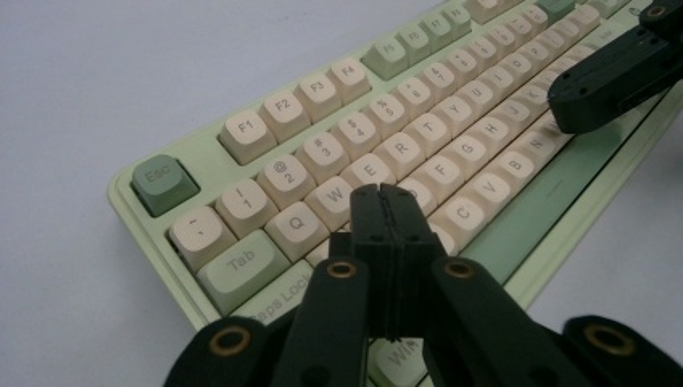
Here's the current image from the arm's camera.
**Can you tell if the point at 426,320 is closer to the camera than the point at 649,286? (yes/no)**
yes

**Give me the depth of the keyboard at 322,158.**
5.6 in

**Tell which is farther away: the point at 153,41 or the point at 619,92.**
the point at 153,41

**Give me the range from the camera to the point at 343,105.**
6.6 in

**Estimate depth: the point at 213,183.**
5.5 in

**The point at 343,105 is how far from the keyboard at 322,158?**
1.6 in

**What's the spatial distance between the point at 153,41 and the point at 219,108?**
3.2 in

